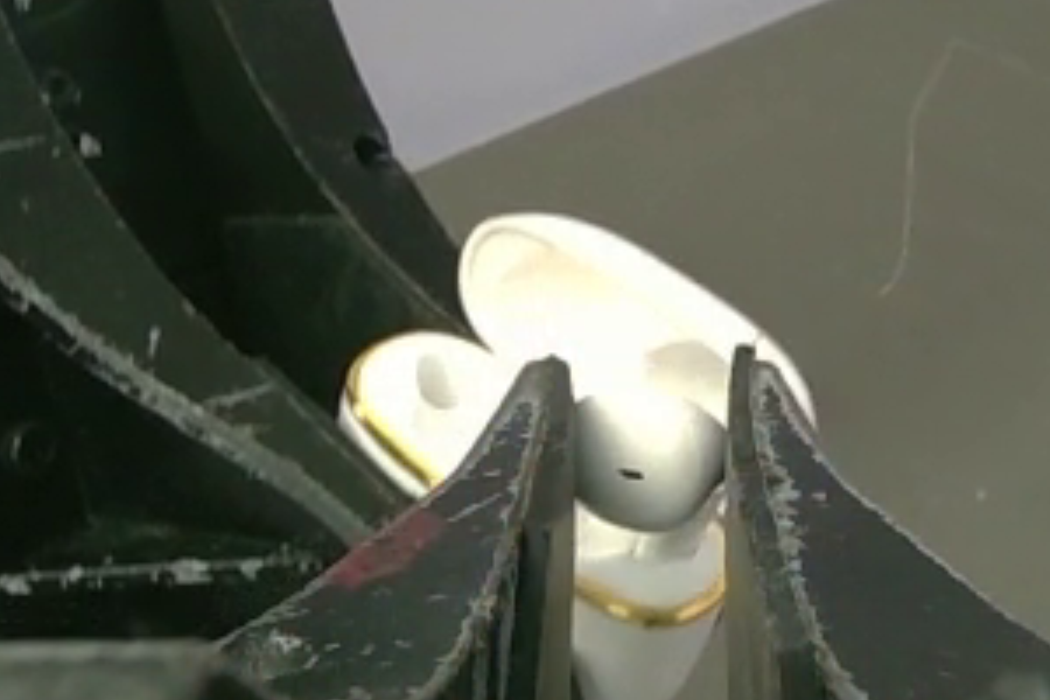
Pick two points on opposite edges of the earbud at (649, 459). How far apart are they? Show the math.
Real size ≈ 1.5 cm
Opposite edges: (649, 386), (649, 530)
Size in the image = 530 - 386 = 144 px
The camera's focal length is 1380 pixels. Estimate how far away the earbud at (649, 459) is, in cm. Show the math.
Depth = focal length × real size / size in the image = 1380 × 1.5 / 144 = 14.4 cm
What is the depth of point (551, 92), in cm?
83.2
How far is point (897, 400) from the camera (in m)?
0.577
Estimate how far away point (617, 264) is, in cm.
17.0
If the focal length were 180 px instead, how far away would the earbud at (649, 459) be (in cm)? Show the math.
Depth = focal length × real size / size in the image = 180 × 1.5 / 144 = 1.9 cm
